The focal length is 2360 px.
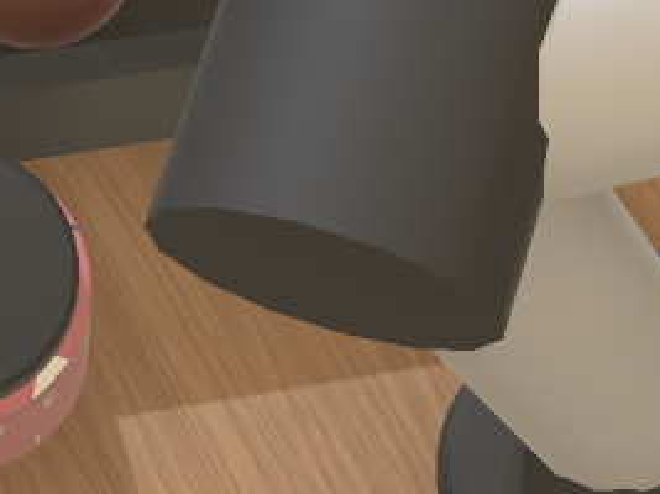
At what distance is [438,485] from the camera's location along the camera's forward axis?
76.5 centimetres

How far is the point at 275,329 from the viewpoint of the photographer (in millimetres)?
780

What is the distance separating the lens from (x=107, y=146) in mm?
788

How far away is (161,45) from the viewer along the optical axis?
722 millimetres
